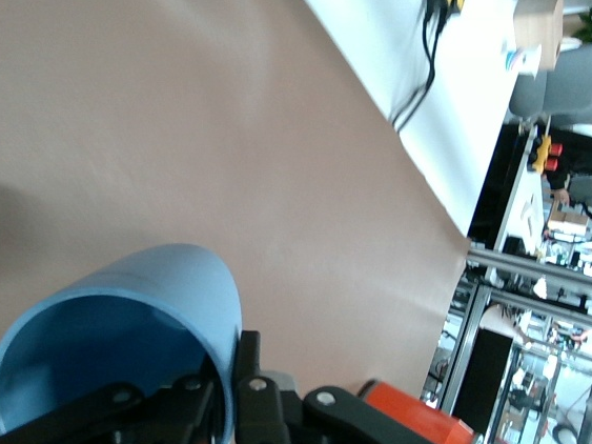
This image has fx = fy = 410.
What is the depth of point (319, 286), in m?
0.577
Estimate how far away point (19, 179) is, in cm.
25.8
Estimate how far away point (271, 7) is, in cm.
39.7
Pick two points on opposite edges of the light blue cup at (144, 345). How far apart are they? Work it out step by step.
Physical size: about 6.8 cm
Opposite edges: (11, 327), (233, 357)
Size in pixels = sqrt((233 - 11)^2 + (357 - 327)^2) = 224 px
